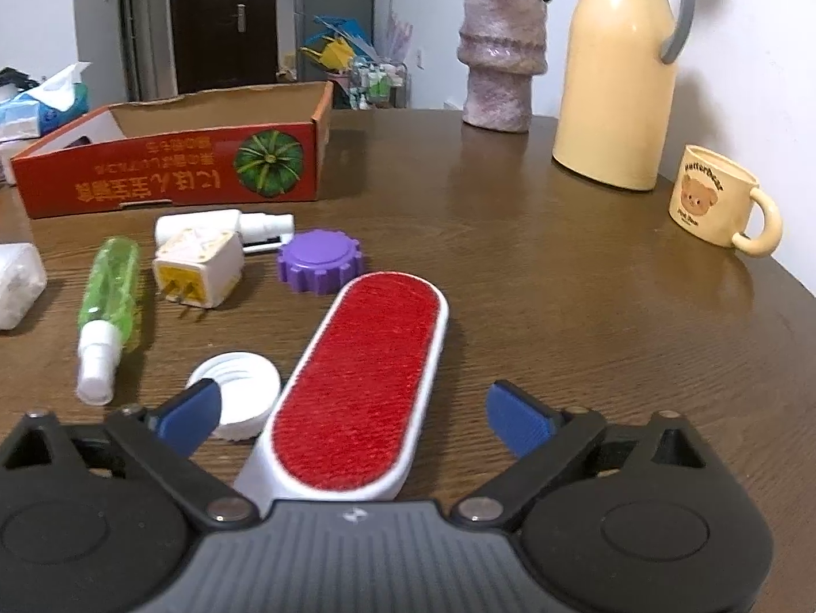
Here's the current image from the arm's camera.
1. If the gripper were lined up over the cream thermos jug but meant to reach the purple cap at (318, 258), which way should it shift in the image, right or left?
(A) left (B) right
(A)
2. Would pushing the bear mug to the right, as seen from the camera, move it toward the green spray bottle at (108, 313)?
(A) no (B) yes
(A)
3. Would the white plug adapter survive a crop that discards the right half of the image?
(A) no (B) yes
(B)
4. If air were blown at the green spray bottle at (108, 313) from the outside inward toward the photo's middle, which way would the green spray bottle at (108, 313) be pushed, right or left?
(A) left (B) right
(B)
5. Keeping the bear mug visible while masking the white tube, from which side of the image should a card slide in: left or right?
(A) left (B) right
(A)
6. With x counting up from the image's left edge, would assigning the purple cap at (318, 258)'s x to the cream thermos jug by mistake give an x that is too small or too large?
(A) too large (B) too small
(B)
